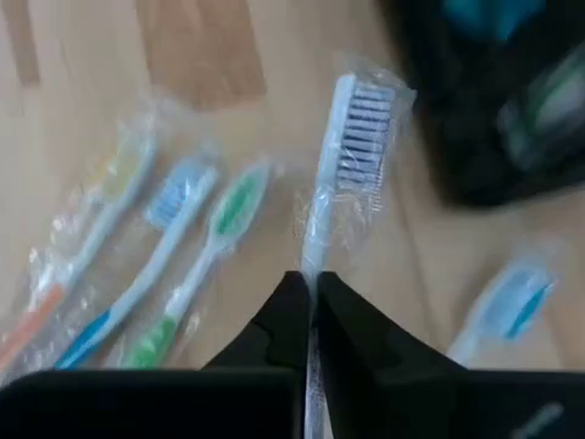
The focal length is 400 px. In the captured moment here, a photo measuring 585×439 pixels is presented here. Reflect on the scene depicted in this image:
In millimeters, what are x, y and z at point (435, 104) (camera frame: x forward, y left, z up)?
(151, -53, 43)

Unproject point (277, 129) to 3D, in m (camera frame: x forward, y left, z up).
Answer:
(0.159, 0.006, 0.036)

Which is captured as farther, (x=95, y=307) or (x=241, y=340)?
(x=95, y=307)

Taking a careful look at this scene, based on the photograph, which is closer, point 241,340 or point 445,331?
point 241,340

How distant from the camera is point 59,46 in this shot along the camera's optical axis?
15.8 centimetres

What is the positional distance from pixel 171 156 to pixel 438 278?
0.115 metres

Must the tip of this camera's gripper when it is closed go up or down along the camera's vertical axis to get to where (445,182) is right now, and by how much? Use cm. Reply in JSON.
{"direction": "up", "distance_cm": 3.3}

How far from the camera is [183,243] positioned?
6.02 inches

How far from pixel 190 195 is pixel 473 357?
12.6 centimetres

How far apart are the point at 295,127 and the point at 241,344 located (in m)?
0.111

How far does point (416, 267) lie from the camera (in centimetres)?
15.6

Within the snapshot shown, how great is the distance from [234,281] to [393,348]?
95 mm

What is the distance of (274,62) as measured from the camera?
0.530 feet

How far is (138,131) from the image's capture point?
156 millimetres

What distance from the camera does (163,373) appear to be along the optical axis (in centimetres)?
3.5

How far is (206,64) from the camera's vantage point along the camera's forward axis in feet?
0.525

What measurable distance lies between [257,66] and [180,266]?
3.40 inches

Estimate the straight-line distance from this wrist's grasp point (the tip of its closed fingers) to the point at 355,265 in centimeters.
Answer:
5.0

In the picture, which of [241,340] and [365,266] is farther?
[365,266]

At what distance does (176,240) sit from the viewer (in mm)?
153

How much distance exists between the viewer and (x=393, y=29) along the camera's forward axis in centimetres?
16.4

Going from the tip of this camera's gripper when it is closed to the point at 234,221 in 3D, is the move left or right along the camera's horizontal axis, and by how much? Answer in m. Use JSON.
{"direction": "left", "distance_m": 0.028}

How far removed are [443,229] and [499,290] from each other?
1.25 inches

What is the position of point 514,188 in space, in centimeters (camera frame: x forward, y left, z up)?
(14.2, -7.8, 1.1)

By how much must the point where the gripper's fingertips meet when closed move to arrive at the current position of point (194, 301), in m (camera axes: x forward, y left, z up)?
(0.041, 0.043, -0.013)
